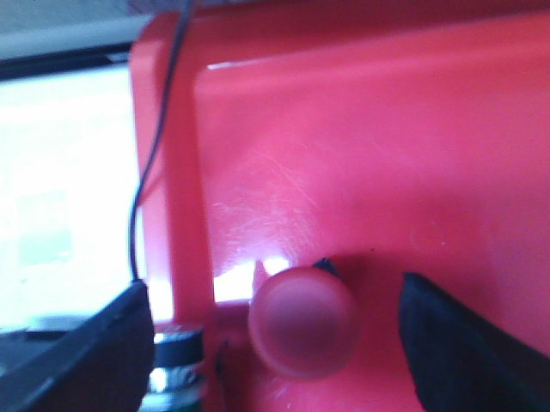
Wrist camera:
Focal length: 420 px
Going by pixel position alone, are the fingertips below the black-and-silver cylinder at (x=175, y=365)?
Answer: No.
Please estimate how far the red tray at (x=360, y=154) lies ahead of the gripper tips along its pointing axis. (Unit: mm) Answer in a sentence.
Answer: Looking down the gripper's axis, the fingertips are behind the red tray at (x=360, y=154) by 117 mm.
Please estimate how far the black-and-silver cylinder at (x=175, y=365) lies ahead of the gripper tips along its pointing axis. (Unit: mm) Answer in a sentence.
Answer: Looking down the gripper's axis, the fingertips are behind the black-and-silver cylinder at (x=175, y=365) by 22 mm.
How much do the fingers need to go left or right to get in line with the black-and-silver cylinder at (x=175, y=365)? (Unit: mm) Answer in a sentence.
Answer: The off-center distance of the black-and-silver cylinder at (x=175, y=365) from the gripper centerline is 37 mm left.
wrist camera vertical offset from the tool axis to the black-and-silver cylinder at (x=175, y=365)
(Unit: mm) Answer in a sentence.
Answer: The vertical component of the black-and-silver cylinder at (x=175, y=365)'s offset from the gripper axis, in the wrist image, is 38 mm down.
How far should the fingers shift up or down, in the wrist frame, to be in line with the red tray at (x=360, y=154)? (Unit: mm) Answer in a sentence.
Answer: The up/down move of the end effector in its own frame that lines it up with the red tray at (x=360, y=154) is 13 mm up.
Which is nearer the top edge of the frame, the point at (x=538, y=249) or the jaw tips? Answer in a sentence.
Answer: The point at (x=538, y=249) is closer to the top edge than the jaw tips.
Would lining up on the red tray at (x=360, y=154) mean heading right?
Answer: yes
